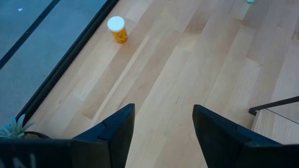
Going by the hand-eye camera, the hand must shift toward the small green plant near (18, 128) down.
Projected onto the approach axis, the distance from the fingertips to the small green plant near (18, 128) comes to 16.3cm.
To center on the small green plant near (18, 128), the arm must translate left.
